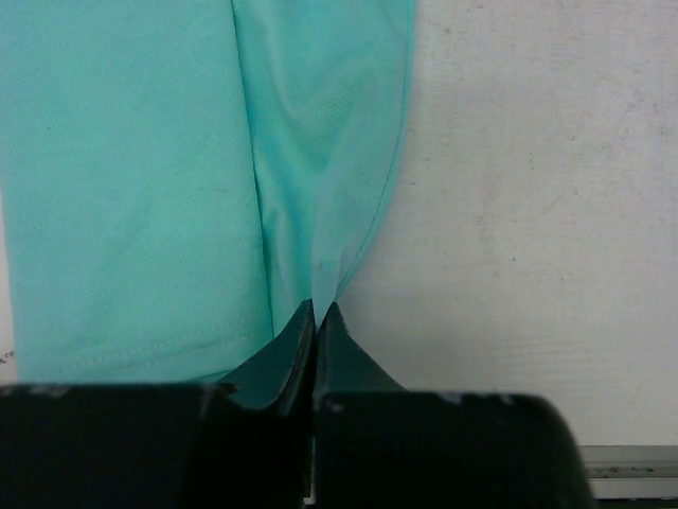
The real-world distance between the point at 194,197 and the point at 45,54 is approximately 8.7 cm.
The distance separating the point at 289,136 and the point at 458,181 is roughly 8.0 cm.
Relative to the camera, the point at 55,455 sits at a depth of 3.0 cm.
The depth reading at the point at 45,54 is 17.3 cm.
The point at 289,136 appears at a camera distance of 17.8 cm.
